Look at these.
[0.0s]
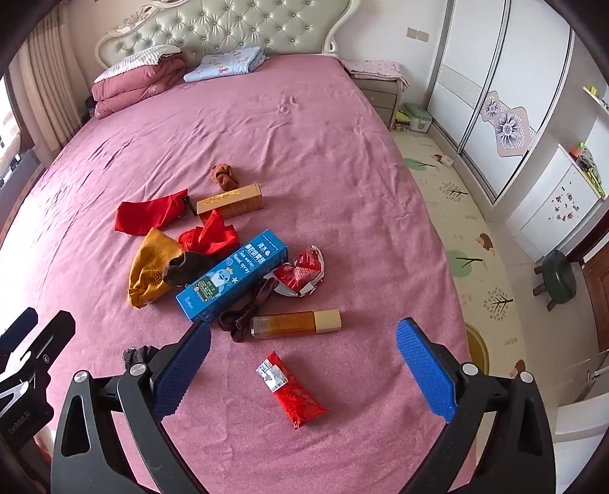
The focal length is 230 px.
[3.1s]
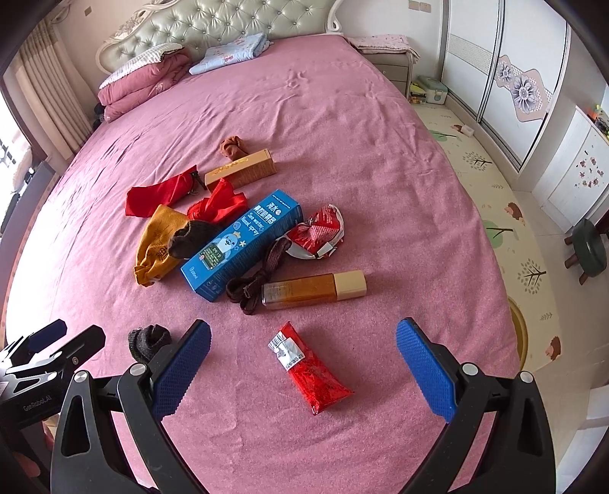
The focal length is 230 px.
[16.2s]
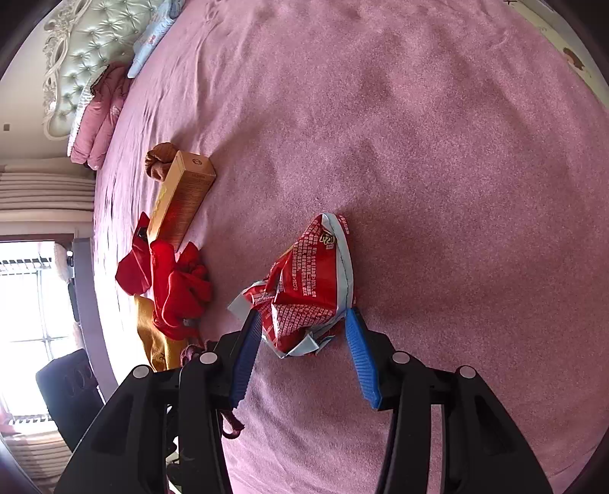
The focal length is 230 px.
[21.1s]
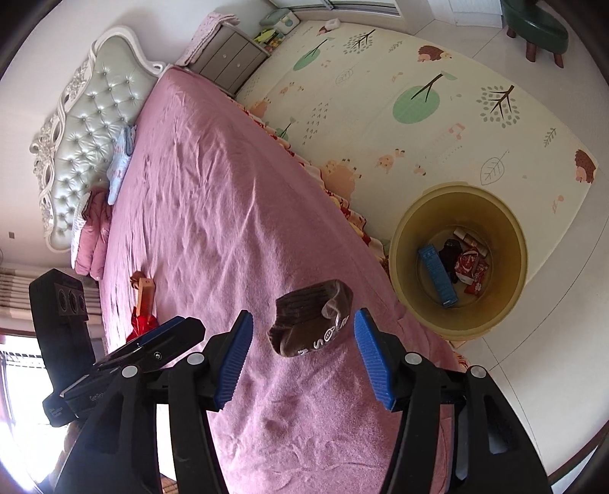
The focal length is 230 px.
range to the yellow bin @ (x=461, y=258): 20.8 in.
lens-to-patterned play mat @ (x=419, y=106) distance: 25.3 in.
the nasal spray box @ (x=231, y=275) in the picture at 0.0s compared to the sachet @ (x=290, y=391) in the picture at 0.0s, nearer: The sachet.
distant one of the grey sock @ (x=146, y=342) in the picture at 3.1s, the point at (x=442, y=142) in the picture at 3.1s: The point at (x=442, y=142) in the picture at 3.1s.
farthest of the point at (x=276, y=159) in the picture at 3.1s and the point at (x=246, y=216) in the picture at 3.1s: The point at (x=276, y=159) in the picture at 3.1s.
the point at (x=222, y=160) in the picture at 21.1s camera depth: 14.6 in.
